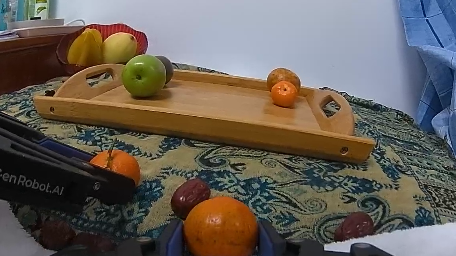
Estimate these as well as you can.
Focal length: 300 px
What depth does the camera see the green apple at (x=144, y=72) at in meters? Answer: 0.36
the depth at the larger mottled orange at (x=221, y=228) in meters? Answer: 0.12
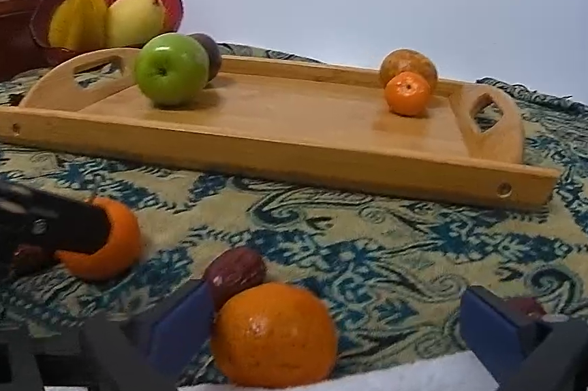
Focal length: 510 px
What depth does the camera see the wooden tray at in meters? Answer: 0.38
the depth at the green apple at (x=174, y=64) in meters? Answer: 0.36
